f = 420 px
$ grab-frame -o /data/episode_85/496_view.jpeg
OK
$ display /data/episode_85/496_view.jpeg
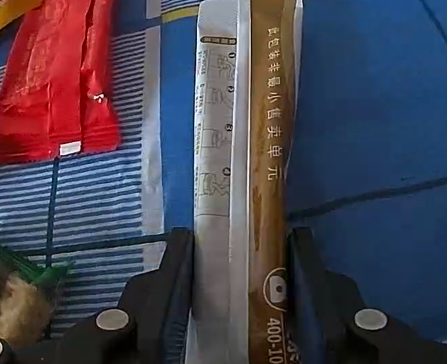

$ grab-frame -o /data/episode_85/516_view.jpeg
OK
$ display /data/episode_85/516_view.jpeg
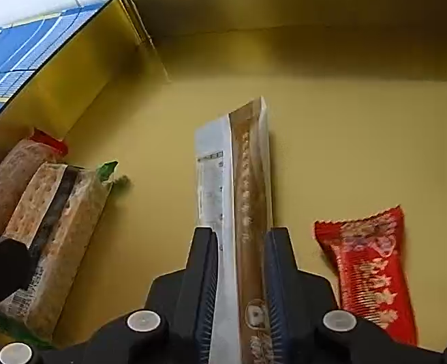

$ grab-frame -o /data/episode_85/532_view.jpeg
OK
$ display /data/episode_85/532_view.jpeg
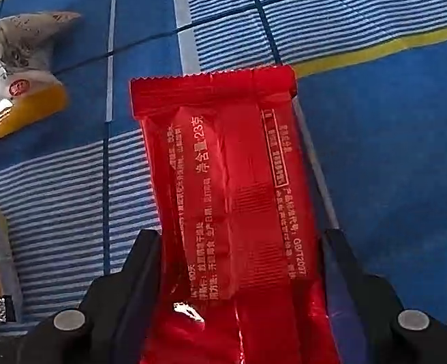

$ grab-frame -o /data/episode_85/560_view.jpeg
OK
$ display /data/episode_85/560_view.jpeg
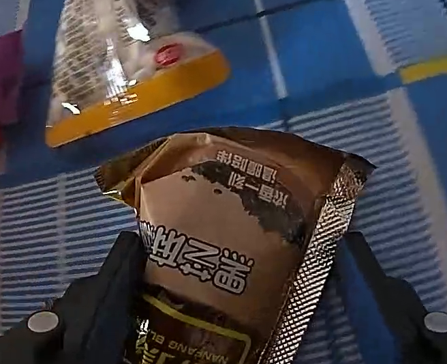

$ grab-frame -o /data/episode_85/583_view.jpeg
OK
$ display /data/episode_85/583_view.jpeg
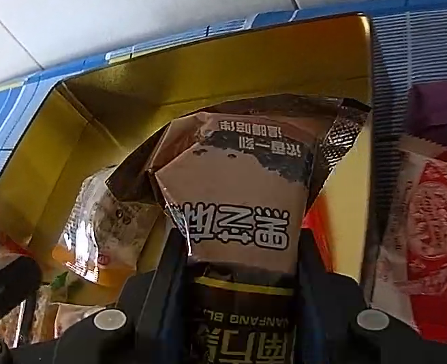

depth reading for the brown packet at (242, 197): 10.7 cm
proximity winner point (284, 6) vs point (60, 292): Point (60, 292)
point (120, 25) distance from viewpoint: 44.0 cm
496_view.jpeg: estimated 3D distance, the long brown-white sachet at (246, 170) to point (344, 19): 9.6 cm
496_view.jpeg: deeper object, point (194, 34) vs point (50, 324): Point (194, 34)
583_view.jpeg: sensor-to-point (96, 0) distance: 41.5 cm
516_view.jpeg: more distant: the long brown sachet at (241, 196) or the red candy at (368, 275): The long brown sachet
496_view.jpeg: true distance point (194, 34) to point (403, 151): 10.5 cm
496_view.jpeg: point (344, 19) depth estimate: 17.2 cm
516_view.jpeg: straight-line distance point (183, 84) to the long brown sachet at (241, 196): 12.9 cm
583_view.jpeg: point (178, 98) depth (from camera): 31.8 cm
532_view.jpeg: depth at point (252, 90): 14.5 cm
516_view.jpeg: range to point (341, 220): 17.5 cm
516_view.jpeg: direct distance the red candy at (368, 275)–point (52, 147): 19.4 cm
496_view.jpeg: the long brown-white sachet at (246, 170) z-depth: 12.5 cm
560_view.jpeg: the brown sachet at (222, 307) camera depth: 10.7 cm
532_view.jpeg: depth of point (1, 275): 13.8 cm
